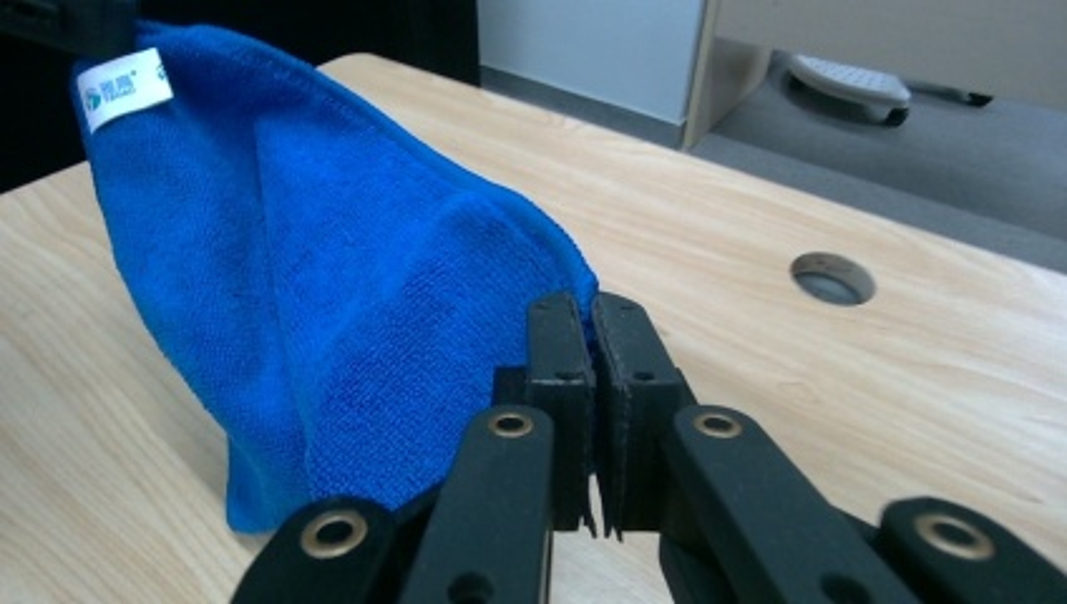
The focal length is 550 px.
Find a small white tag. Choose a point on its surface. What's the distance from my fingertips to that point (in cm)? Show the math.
Where the fingertips would meet: pixel (575, 333), depth: about 11.2 cm
Small white tag: pixel (124, 86), depth: about 18.9 cm
Ahead = object depth - fingertip depth = 18.9 - 11.2 = 7.7 cm
Right of the fingertips: about -15.1 cm
Down from the fingertips: about -8.1 cm
Total distance = sqrt(ahead^2 + right^2 + down^2) = sqrt(7.7^2 + (-15.1)^2 + (-8.1)^2) = 18.8 cm
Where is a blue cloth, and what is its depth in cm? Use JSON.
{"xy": [335, 268], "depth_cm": 17.0}
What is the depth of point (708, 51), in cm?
139.9
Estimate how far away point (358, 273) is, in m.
0.164
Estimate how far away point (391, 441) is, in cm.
12.9
